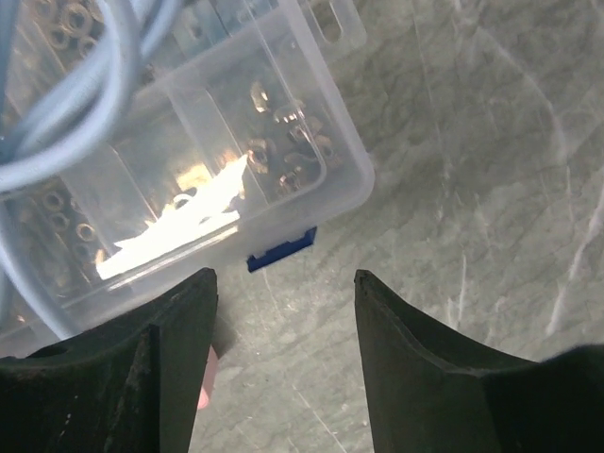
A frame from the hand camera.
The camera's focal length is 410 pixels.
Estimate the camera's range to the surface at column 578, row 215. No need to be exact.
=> Maybe 7 inches.
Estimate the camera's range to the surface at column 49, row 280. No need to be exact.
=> Maybe 8 inches.
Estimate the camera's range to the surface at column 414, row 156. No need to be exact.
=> Maybe 7 inches.
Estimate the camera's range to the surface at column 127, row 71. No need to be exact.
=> Maybe 4 inches.
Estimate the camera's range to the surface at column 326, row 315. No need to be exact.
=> Maybe 8 inches.
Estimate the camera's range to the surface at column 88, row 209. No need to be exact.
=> Maybe 8 inches.
